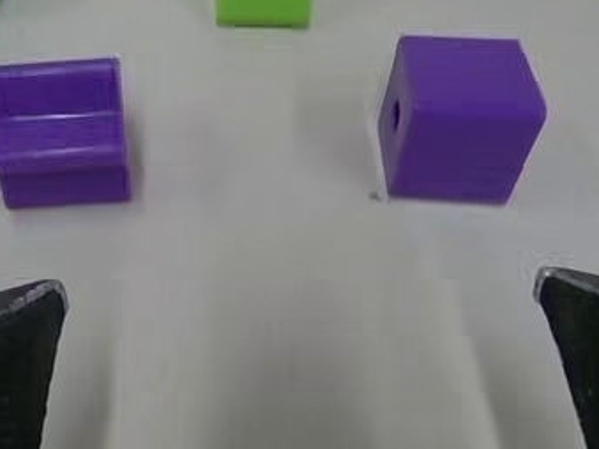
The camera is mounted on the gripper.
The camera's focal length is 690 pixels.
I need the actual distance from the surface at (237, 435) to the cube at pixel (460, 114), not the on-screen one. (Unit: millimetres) 80
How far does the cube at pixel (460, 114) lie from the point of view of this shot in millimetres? 150
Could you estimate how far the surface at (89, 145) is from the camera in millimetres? 145
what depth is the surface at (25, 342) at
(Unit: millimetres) 84
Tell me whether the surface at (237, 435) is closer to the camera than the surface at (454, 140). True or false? True
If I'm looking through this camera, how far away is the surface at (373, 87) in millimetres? 202
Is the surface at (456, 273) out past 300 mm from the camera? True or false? False
